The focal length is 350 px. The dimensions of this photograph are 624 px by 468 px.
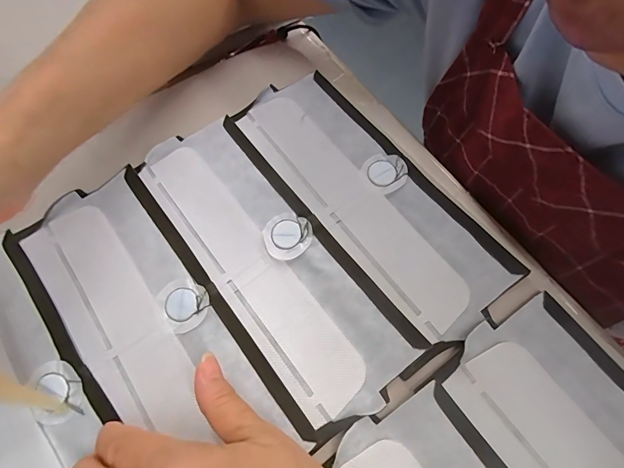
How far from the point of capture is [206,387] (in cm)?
18.6

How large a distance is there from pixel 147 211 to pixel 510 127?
10.06 inches

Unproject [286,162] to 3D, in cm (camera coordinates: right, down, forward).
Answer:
(-2.0, -5.6, 27.8)

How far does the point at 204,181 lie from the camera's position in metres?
0.27

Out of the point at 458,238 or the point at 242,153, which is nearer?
the point at 458,238

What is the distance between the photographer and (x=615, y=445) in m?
0.20

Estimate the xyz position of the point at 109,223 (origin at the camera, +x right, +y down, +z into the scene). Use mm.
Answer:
(-148, -7, 260)

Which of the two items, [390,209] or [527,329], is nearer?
[527,329]

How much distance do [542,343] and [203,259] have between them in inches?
8.92

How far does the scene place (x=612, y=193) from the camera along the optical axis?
0.20 metres

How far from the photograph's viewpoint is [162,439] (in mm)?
170

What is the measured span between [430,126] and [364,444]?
0.26 meters

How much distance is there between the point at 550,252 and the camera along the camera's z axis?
0.26m

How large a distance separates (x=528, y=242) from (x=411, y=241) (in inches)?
3.81

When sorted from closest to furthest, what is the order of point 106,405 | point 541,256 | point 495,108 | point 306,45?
point 106,405, point 495,108, point 541,256, point 306,45

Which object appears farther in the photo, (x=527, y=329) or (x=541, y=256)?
(x=541, y=256)

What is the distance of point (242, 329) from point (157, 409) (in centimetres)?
6.7

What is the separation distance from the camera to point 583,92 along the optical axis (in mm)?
189

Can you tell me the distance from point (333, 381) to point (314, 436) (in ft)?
0.10

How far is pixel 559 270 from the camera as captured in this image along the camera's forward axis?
0.26 meters

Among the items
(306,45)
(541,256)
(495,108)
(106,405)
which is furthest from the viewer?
(306,45)

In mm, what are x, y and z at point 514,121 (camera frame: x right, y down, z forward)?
(128, -71, 224)

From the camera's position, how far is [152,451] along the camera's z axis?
0.16 meters
